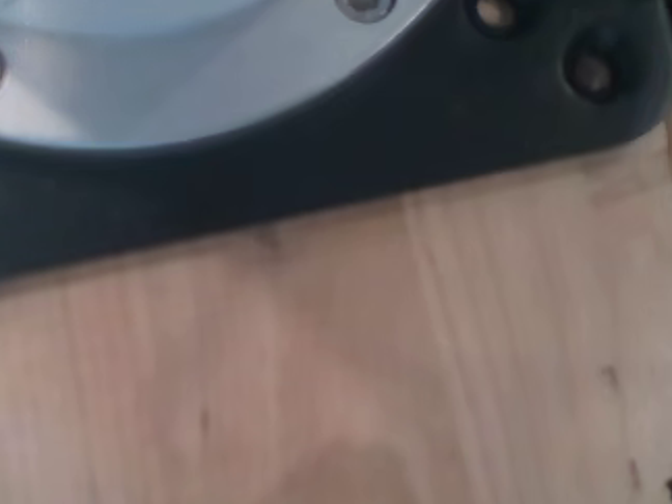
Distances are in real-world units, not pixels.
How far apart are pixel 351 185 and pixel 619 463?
56mm

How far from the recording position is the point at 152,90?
0.517ft

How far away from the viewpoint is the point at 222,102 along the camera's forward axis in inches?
6.39

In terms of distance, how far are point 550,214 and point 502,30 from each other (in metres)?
0.029

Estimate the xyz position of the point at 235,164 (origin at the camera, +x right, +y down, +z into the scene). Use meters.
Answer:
(-0.013, -0.012, 0.167)

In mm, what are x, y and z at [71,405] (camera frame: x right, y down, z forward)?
(-37, 22, 180)

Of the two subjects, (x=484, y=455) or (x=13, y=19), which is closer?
(x=13, y=19)

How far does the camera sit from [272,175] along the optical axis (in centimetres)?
16.8

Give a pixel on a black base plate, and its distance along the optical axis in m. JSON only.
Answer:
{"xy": [529, 90], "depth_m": 0.185}

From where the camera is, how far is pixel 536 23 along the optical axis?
0.610ft

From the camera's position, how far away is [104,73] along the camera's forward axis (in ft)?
0.495

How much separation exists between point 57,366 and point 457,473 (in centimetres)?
5.9

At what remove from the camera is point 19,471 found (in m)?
0.178

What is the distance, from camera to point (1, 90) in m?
0.160

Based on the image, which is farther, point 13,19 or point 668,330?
point 668,330

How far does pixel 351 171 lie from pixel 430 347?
2.9 centimetres

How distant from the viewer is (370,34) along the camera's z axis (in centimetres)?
16.5
